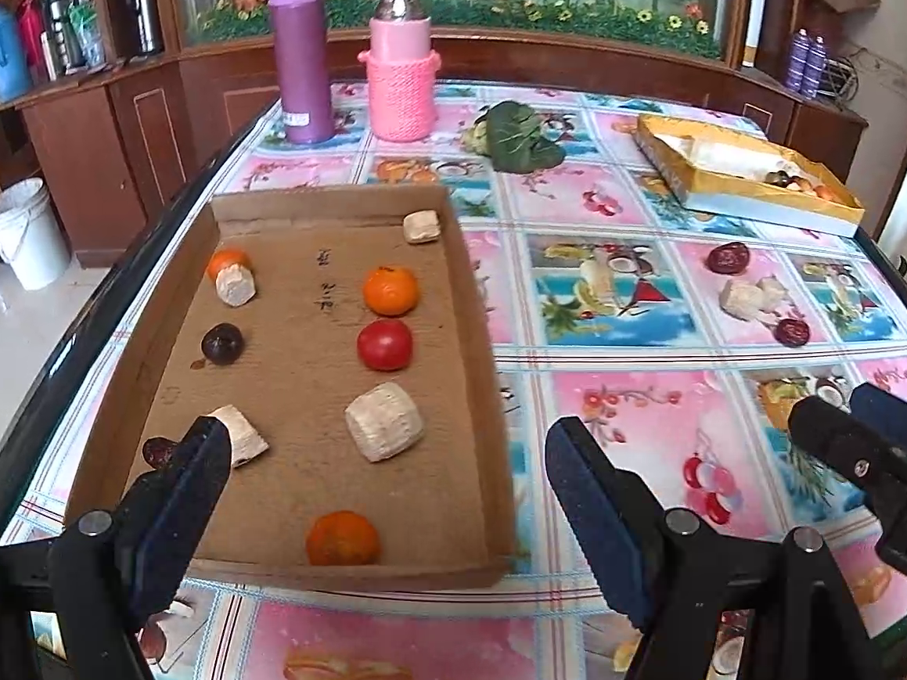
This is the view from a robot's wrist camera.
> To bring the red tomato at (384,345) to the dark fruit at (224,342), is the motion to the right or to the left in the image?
Left
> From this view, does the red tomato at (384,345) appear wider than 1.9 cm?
Yes
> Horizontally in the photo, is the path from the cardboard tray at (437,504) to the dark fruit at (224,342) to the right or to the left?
Left
